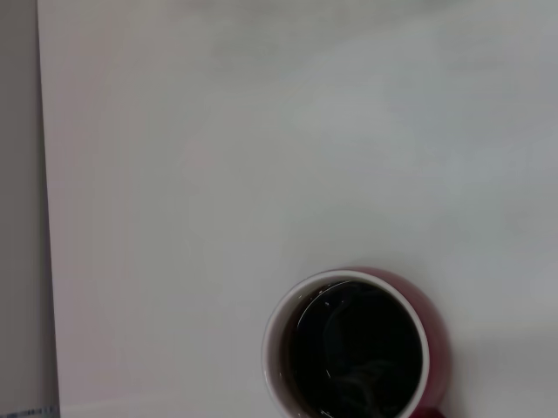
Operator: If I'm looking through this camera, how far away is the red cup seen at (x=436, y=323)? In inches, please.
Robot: 12.1 in.
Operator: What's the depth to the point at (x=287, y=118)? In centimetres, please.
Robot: 37.1 cm.
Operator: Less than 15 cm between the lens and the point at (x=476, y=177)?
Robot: No.
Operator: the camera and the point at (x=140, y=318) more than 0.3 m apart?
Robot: Yes.
